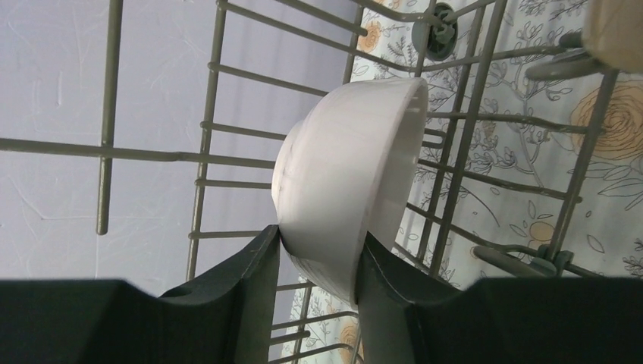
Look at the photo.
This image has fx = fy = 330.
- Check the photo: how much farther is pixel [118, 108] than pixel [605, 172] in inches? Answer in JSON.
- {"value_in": 6}
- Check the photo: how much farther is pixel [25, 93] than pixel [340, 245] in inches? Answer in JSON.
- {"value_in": 6}
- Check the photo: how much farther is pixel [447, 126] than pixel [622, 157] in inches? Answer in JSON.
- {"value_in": 3}
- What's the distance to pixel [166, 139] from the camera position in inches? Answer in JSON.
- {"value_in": 13}
